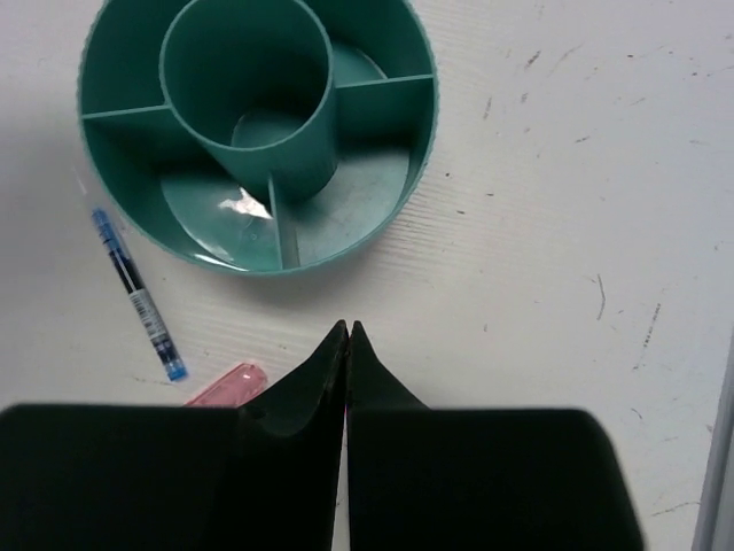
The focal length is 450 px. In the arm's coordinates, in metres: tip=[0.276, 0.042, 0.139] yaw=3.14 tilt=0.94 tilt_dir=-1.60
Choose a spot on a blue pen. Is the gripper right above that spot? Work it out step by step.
Blue pen: pixel (162, 341)
Where the gripper would land: (349, 321)
Offset right in the picture ≈ -0.111 m
Offset up in the picture ≈ -0.012 m
Picture right, in the arm's axes = (cos(yaw), sin(yaw)) = (cos(3.14), sin(3.14)) = (-1.000, 0.002)
Picture up, in the arm's axes = (-sin(yaw), cos(yaw)) = (-0.002, -1.000)
Move = offset right × picture right + offset up × picture up = -0.111 × (-1.000, 0.002) + (-0.012) × (-0.002, -1.000) = (0.111, 0.012) m
New position = tip + move = (0.276, 0.042) + (0.111, 0.012) = (0.387, 0.054) m
Distance to move = √(0.111² + 0.012²) = 0.112 m
Lined up (within 0.02 m)? 0.112 ≥ 0.02, so no
